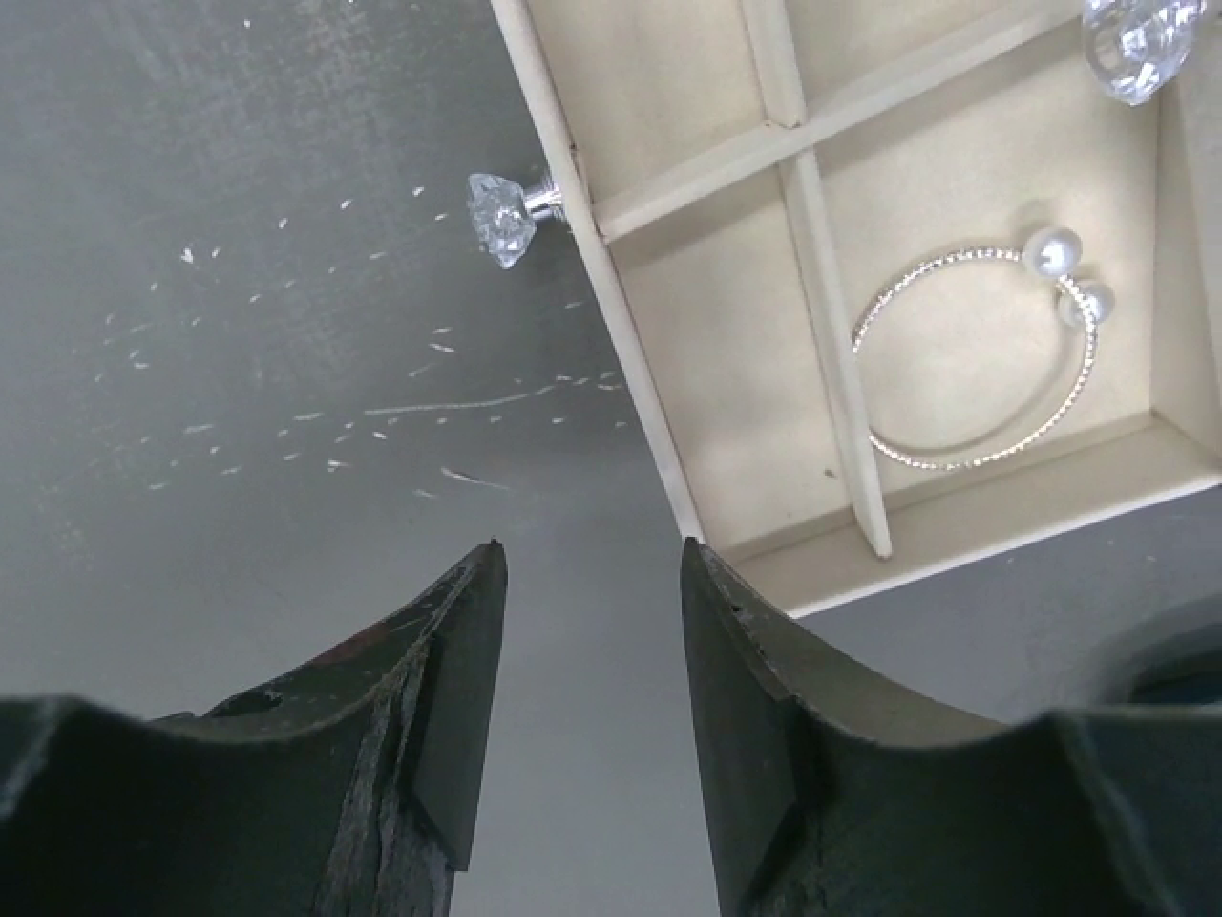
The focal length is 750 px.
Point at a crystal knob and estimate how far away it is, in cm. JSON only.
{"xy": [506, 209], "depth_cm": 15.9}
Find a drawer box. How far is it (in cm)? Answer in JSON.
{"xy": [757, 157], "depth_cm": 14.5}
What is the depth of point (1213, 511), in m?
0.229
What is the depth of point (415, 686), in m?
0.082
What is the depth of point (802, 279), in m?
0.177
